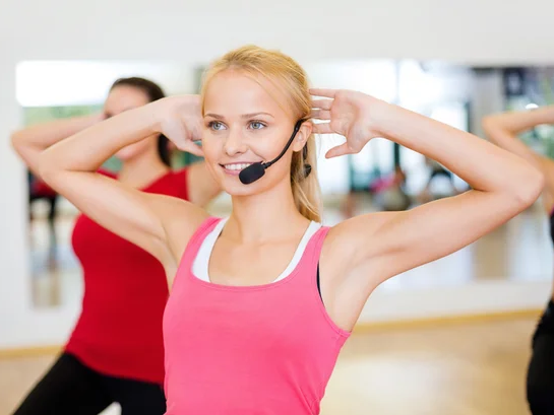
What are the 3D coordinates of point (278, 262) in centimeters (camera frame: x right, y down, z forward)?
(0, 11, 132)

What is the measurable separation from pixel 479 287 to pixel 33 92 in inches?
136

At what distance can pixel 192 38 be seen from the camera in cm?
454

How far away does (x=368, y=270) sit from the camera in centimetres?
133

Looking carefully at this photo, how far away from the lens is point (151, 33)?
4.48 metres

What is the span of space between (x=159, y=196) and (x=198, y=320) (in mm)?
410

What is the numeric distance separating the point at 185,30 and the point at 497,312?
3.09 m

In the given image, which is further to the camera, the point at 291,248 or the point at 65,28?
the point at 65,28

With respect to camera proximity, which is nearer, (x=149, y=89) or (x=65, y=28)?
(x=149, y=89)

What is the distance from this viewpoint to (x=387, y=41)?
4.81m

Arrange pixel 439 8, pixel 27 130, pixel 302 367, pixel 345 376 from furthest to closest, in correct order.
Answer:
pixel 439 8
pixel 345 376
pixel 27 130
pixel 302 367

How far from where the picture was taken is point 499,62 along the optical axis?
502cm

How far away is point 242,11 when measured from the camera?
15.1 ft

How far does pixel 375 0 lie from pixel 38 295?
3059 millimetres

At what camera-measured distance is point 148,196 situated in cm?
156

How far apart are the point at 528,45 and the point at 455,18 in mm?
613

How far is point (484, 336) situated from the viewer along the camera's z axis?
4.68 meters

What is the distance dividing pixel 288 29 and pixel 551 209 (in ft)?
8.32

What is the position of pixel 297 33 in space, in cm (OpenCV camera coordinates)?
(14, -119, 467)

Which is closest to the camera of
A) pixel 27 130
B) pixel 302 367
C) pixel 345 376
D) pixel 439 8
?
pixel 302 367

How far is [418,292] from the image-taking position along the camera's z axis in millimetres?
5026

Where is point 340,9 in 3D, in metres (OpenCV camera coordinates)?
(0.44, -1.37, 4.72)

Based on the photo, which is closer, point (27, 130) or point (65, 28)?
point (27, 130)
